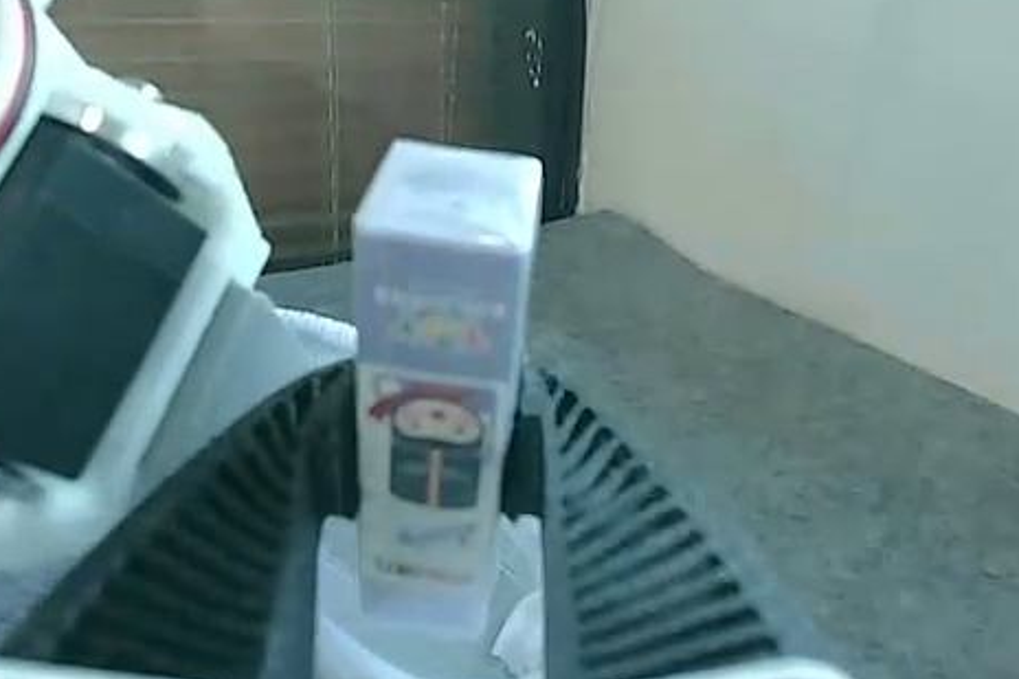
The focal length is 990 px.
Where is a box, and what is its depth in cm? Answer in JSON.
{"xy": [449, 216], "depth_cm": 10.1}
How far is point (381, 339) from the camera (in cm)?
10.6
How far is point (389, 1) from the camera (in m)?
0.630
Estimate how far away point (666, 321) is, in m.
0.565
